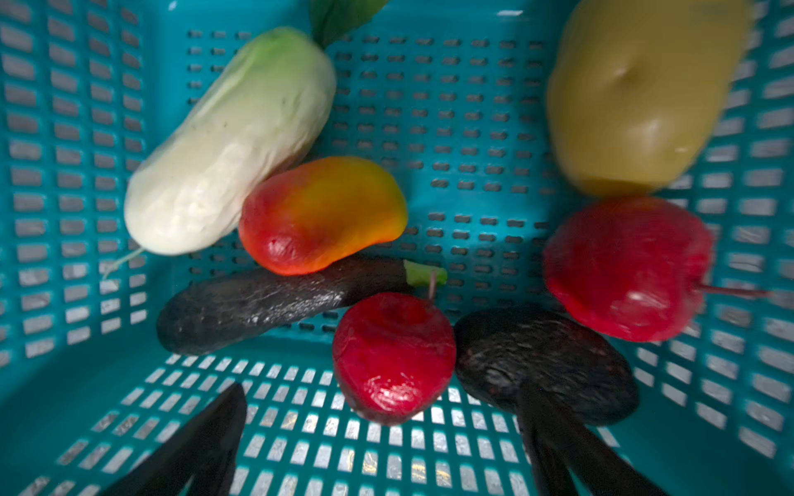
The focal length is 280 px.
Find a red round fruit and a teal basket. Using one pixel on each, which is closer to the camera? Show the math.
Red round fruit: pixel (393, 352), depth ~ 12.0 cm
Teal basket: pixel (108, 66), depth ~ 14.7 cm
Comparison: 12.0 < 14.7
Closer: red round fruit
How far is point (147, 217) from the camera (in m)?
0.131
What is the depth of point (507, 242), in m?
0.164
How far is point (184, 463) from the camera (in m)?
0.066
